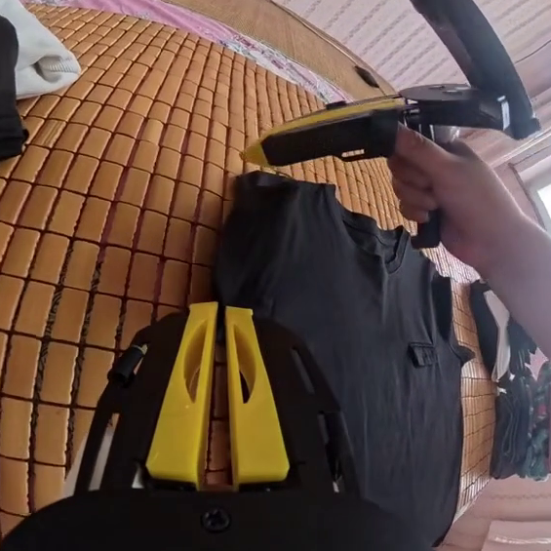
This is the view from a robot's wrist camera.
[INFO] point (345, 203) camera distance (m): 0.380
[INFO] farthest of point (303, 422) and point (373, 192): point (373, 192)
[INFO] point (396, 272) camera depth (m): 0.389
